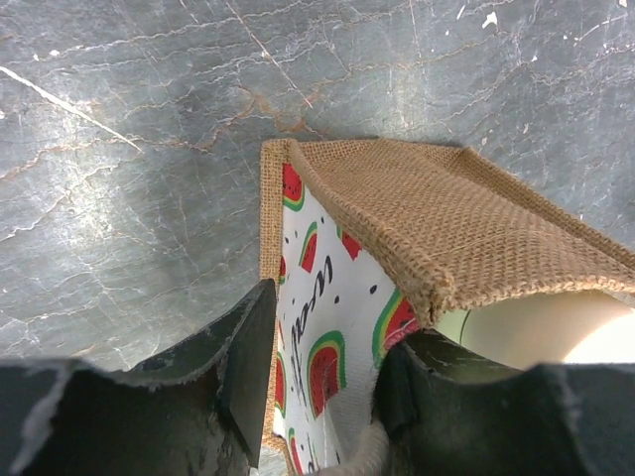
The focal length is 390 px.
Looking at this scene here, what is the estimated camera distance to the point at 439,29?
217mm

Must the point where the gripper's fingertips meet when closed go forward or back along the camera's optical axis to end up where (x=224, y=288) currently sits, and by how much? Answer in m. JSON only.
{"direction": "forward", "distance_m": 0.082}

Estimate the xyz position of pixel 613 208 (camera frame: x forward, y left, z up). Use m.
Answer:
(0.346, -0.262, 0.026)

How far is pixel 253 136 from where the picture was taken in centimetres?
20.3

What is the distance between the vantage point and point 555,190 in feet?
1.00

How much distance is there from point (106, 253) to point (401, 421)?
0.18m

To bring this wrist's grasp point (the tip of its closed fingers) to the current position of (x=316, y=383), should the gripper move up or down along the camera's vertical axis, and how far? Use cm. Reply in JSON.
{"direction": "down", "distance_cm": 3.3}

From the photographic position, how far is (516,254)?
10.1 cm

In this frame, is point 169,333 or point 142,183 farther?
point 169,333

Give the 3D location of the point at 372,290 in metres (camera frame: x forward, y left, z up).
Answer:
(0.111, -0.014, -0.015)

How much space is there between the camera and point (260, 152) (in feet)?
0.68

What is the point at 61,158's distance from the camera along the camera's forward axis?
0.17 metres

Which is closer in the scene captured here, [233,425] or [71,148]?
[233,425]

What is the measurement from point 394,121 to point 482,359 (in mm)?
179

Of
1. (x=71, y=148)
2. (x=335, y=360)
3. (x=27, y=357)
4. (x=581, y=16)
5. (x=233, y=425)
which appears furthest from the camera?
(x=581, y=16)

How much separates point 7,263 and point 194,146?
0.10 metres

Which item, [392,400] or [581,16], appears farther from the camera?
[581,16]

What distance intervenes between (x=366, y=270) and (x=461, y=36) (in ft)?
0.59

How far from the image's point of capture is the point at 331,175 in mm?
177

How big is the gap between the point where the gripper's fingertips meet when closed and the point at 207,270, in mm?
98

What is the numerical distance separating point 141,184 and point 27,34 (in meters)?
0.07

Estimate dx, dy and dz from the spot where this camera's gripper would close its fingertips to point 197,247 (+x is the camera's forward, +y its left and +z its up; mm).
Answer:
(66, 67, 14)

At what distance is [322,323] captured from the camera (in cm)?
14.1

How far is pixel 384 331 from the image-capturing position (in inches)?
3.87

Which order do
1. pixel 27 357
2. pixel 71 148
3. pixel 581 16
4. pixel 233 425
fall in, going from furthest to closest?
pixel 581 16 > pixel 27 357 > pixel 71 148 > pixel 233 425

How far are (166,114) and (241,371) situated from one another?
14.4cm

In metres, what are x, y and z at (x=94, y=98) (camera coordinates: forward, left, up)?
(0.170, 0.102, 0.062)
